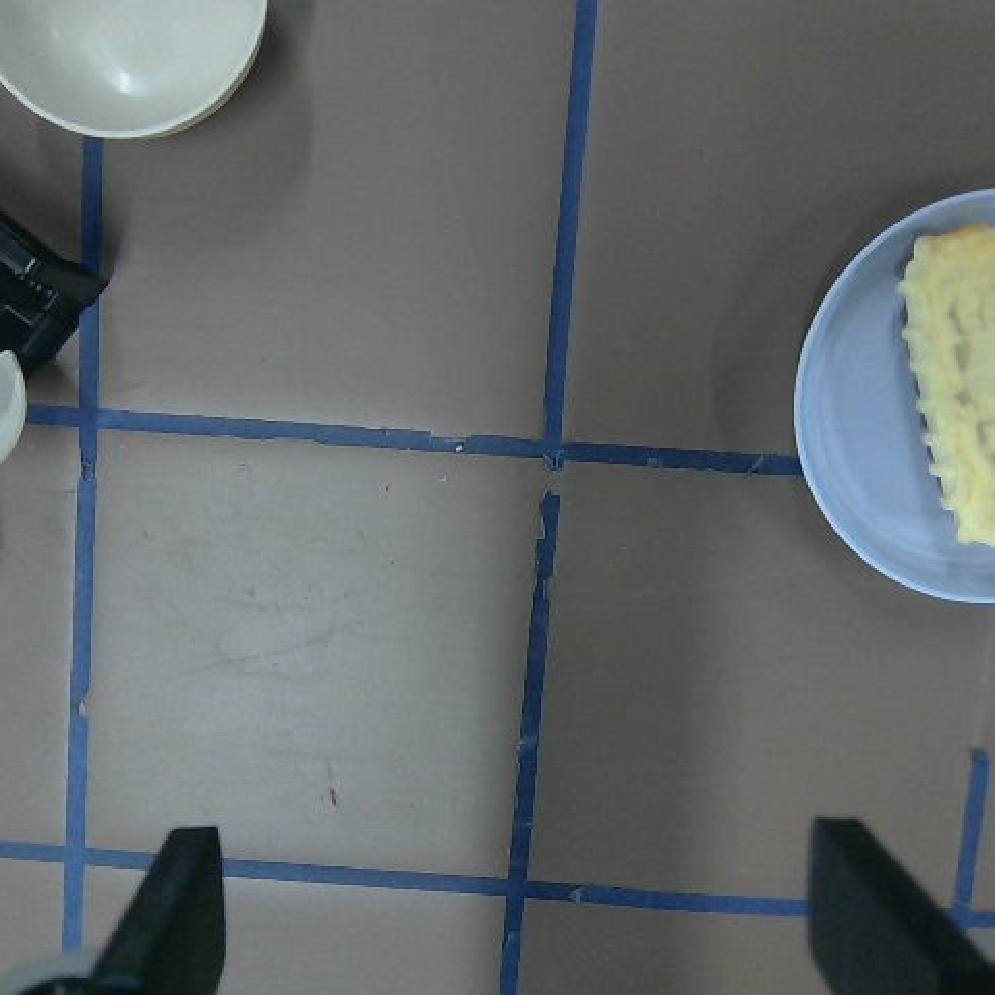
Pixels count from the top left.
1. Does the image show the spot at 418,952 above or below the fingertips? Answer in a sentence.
The spot at 418,952 appears below the fingertips in the image.
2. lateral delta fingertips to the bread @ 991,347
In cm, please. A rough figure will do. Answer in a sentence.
The sideways correction needed to align the end effector with the bread @ 991,347 is 24cm right.
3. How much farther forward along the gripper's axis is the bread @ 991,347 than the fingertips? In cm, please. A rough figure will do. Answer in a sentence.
Looking down the gripper's axis, the fingertips are behind the bread @ 991,347 by 29cm.
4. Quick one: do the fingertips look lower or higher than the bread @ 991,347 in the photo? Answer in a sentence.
The fingertips are lower in the photo.
